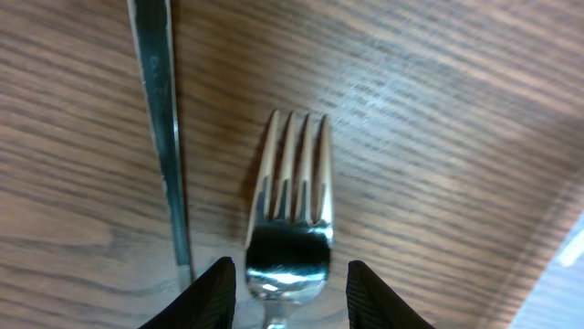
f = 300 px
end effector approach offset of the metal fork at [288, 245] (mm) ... 6
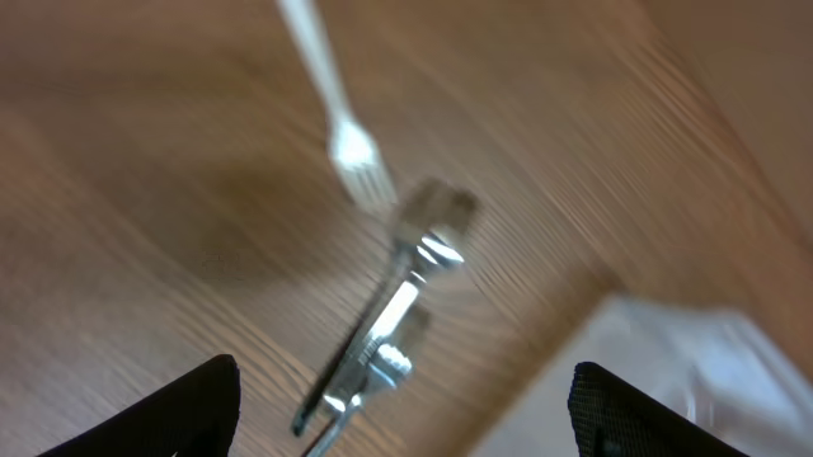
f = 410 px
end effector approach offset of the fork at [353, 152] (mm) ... 203
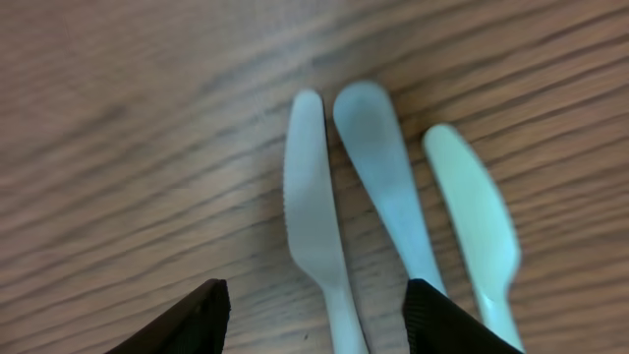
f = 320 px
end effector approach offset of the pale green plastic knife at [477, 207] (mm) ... 44
